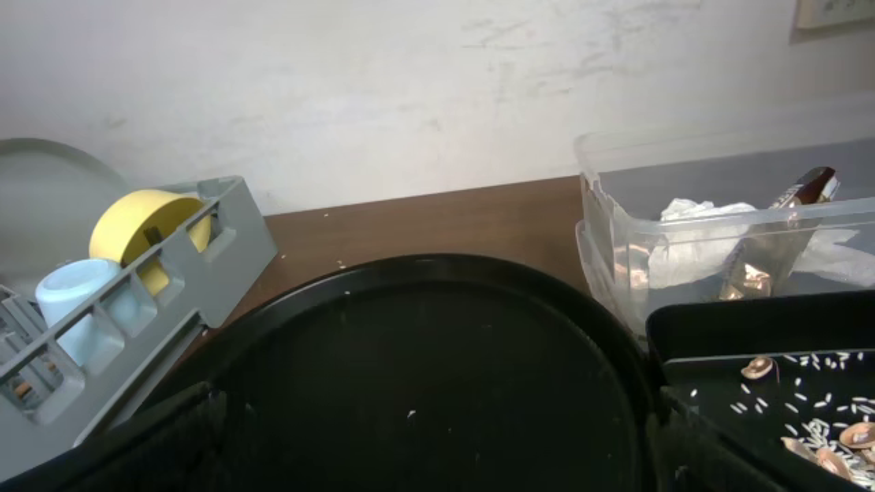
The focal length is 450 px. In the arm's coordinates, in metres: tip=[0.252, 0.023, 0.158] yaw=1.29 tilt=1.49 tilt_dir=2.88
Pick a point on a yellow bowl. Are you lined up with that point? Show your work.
Yellow bowl: pixel (151, 209)
Going straight down, the gripper lands: below the picture
Offset right in the picture ≈ -0.274 m
Offset up in the picture ≈ 0.299 m
Picture right, in the arm's axes = (cos(yaw), sin(yaw)) = (cos(1.29), sin(1.29)) = (0.277, 0.961)
Picture up, in the arm's axes = (-sin(yaw), cos(yaw)) = (-0.961, 0.277)
Move = offset right × picture right + offset up × picture up = -0.274 × (0.277, 0.961) + 0.299 × (-0.961, 0.277) = (-0.363, -0.180) m
Goal = tip + move = (0.252, 0.023) + (-0.363, -0.180) = (-0.111, -0.157) m
Distance to move = √((-0.363)² + (-0.180)²) = 0.405 m
Lined up (within 0.02 m)? 0.405 ≥ 0.02, so no
